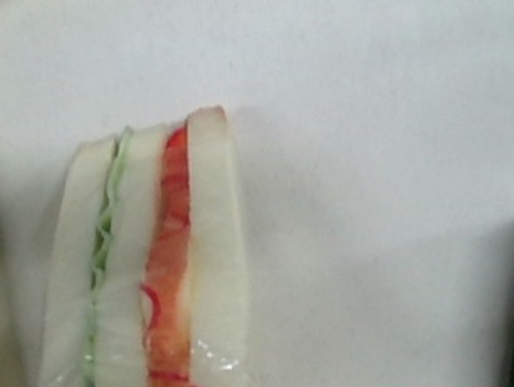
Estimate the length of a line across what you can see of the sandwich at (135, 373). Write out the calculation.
Real size ≈ 4.6 cm
Endpoints: (39, 373), (249, 373)
Size in pixels = 249 − 39 = 210 px
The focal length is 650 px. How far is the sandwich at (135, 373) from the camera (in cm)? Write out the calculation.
Depth = focal length × real size ÷ size in pixels = 650 × 4.6 ÷ 210 = 14.2 cm
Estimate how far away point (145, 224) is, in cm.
15.7
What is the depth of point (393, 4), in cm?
20.1
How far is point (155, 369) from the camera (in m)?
0.14
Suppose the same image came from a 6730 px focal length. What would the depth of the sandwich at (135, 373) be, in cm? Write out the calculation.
Depth = focal length × real size ÷ size in pixels = 6730 × 4.6 ÷ 210 = 147.4 cm
